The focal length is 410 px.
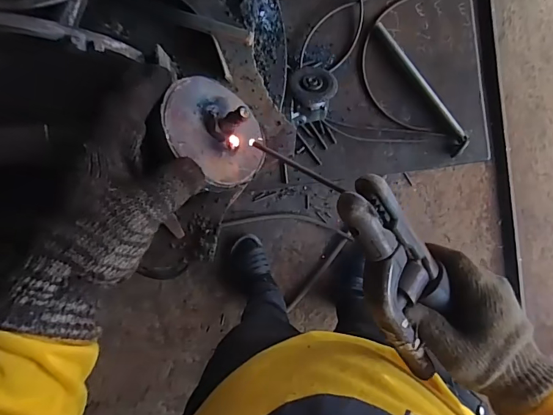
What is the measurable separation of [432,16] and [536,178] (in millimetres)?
765

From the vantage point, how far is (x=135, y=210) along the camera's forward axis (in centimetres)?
28.0

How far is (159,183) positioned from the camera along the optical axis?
0.292 metres

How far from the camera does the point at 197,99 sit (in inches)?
13.48

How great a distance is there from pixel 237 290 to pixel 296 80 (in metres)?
0.773

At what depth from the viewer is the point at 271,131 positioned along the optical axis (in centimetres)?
39.0

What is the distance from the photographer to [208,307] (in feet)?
4.163

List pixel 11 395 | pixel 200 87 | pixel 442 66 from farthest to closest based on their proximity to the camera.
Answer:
pixel 442 66
pixel 200 87
pixel 11 395

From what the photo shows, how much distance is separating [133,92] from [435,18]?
0.570m

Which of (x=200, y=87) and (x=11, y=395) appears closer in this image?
(x=11, y=395)

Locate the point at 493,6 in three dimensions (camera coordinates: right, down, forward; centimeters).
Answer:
(64.0, -59.5, 111.1)

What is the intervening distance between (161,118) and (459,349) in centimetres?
28.5

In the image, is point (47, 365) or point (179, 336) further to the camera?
point (179, 336)

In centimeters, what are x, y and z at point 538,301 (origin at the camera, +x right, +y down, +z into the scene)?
(81.4, 29.2, 117.3)

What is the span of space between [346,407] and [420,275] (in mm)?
110

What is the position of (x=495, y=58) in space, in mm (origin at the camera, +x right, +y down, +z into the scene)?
(646, -441, 1116)

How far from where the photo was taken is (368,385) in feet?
0.934

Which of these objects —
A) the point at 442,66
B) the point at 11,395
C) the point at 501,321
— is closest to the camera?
the point at 11,395

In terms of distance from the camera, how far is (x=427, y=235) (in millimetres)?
1188

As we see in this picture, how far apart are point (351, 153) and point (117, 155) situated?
475mm

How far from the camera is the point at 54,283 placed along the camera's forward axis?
0.278 metres

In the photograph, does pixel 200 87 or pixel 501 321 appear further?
pixel 200 87

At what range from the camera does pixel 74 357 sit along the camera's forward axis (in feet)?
0.963
